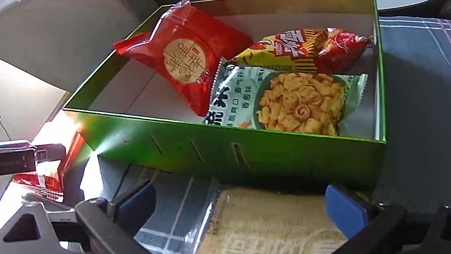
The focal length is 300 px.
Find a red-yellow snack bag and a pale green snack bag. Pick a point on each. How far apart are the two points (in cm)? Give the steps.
Red-yellow snack bag: pixel (327, 50), depth ≈ 25.3 cm
Pale green snack bag: pixel (249, 97), depth ≈ 23.5 cm
Difference in the image plane ≈ 8.2 cm
Depth difference = 25.3 - 23.5 = 1.8 cm
Total distance = √(difference in the image plane² + depth difference²) = √(8.2² + 1.8²) = 8.4 cm
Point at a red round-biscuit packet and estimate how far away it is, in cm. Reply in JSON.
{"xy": [184, 48], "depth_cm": 29.5}
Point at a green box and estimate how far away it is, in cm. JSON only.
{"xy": [115, 102], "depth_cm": 31.4}
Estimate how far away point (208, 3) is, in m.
0.351
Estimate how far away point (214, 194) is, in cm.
23.0
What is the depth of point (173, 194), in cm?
23.8
